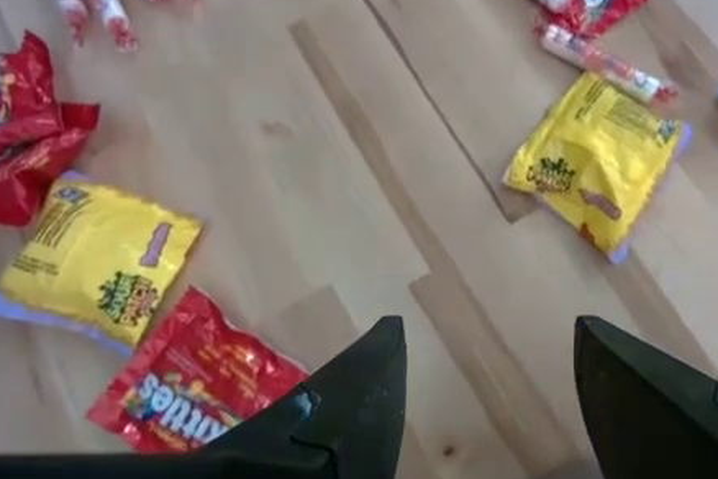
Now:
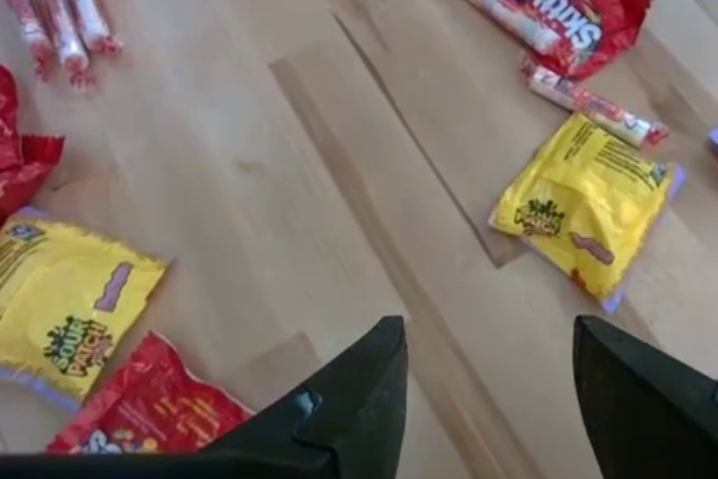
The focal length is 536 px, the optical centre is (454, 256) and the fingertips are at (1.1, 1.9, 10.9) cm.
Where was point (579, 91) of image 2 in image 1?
[591, 49]
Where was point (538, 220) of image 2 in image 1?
[550, 177]
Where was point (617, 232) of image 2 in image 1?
[624, 188]
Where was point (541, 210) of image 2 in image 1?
[553, 168]
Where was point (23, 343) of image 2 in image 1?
[79, 296]
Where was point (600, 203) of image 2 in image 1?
[609, 161]
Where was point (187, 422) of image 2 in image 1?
[229, 366]
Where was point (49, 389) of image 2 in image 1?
[105, 337]
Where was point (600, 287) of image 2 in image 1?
[608, 241]
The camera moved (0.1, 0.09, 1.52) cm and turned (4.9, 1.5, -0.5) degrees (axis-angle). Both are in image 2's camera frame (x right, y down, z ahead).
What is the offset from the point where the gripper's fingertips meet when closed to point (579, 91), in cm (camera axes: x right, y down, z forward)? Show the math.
Same point in image 1: (591, 49)
Lens distortion: small
Corrected for the turn = (591, 49) rotated by (-4.9, -1.5, 0.5) degrees = (574, 102)
Disparity in y = 102 − 91 = 11 px
Pixels from centre = 102 − 256 = -154 px
Depth = (focal length × move down − pixels from centre × move ahead) ÷ disparity = (536 × 0.09 − (-154) × 1.52) ÷ 11 = (48.24 − (-234.08)) ÷ 11 = 282.32 ÷ 11 = 25.7 cm
Right of the camera = (x − centre x) × depth ÷ focal length = (579 − 454) × 25.7 ÷ 536 = 6.0 cm
Down from the camera = (y − centre y) × depth ÷ focal length = (91 − 256) × 25.7 ÷ 536 = -7.9 cm
Offset = (right, down, depth) − fingertips = (6.0, -7.9, 25.7) − (1.1, 1.9, 10.9) = (4.9, -9.8, 14.8) cm
Between the fingers? no
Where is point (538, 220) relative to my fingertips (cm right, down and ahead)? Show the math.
Same point in image 1: (550, 177)
Lens distortion: small
Corrected for the turn = (550, 177) rotated by (-4.9, -1.5, 0.5) degrees = (535, 224)
Disparity in y = 224 − 220 = 4 px, too small to triangulate
Depth by eye ≈ 23.9 cm
Right of the camera = (x − centre x) × depth ÷ focal length = (538 − 454) × 23.9 ÷ 536 = 3.7 cm
Down from the camera = (y − centre y) × depth ÷ focal length = (220 − 256) × 23.9 ÷ 536 = -1.6 cm
Offset = (right, down, depth) − fingertips = (3.7, -1.6, 23.9) − (1.1, 1.9, 10.9) = (2.6, -3.5, 13.0) cm
Between the fingers? no
